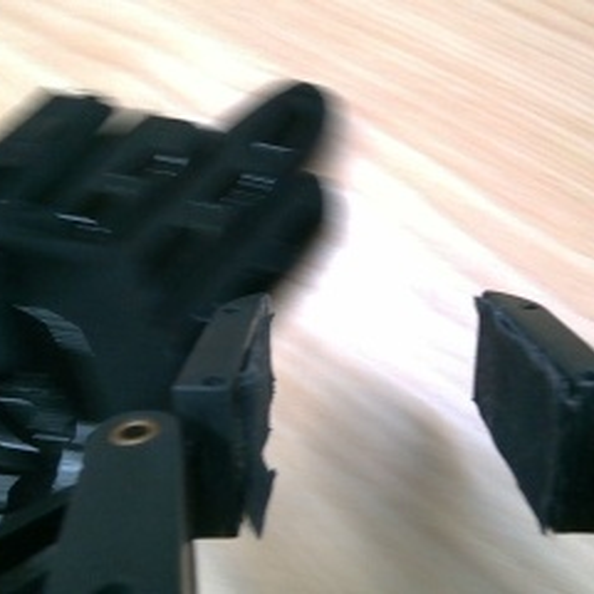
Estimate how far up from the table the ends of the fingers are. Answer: The tool tip's height over the table is 22 mm.
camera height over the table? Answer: The camera is 124 mm above the table.
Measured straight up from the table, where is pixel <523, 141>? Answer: Measured up from the table, pixel <523, 141> is at 0 mm.
